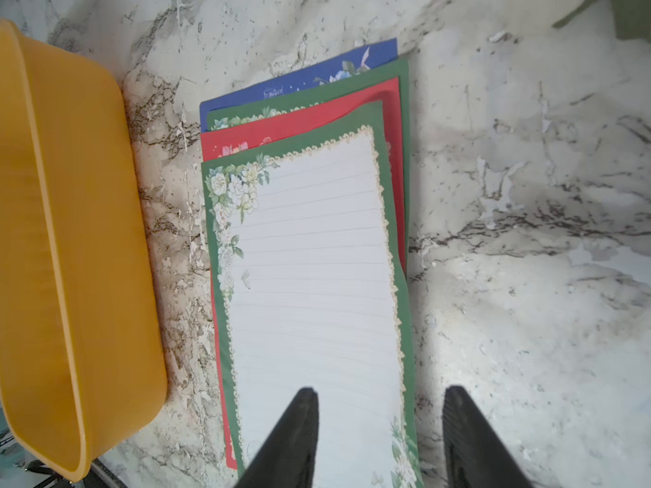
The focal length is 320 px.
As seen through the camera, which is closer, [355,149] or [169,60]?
[355,149]

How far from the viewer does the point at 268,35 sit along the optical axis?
21.0 cm

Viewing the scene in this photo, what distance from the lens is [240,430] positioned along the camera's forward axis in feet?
0.888

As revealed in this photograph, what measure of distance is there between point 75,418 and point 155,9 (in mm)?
399

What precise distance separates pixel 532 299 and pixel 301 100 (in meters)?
0.166

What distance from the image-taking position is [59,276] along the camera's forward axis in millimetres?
266

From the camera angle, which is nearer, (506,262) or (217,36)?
(506,262)

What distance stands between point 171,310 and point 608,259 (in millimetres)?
336

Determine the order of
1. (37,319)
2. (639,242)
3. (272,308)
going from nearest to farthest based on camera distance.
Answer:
(639,242)
(272,308)
(37,319)

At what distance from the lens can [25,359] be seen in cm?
43.1

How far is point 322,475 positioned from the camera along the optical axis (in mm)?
223

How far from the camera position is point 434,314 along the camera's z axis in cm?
16.1

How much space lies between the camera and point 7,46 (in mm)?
302

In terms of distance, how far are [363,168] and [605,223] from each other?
111 mm

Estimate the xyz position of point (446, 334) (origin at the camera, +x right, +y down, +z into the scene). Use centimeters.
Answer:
(6.4, 4.4, 15.8)

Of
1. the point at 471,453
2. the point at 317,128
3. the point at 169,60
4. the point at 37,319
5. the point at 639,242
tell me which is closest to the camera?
the point at 471,453

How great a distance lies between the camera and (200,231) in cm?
28.1

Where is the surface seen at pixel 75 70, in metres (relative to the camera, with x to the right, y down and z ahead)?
(-0.205, -0.136, 0.291)

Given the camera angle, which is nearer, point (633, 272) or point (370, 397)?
point (633, 272)

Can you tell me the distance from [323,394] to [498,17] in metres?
0.219

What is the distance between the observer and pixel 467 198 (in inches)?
5.61

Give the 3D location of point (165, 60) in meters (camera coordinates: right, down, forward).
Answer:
(-0.133, -0.146, 0.284)

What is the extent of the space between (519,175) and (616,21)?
6.0cm
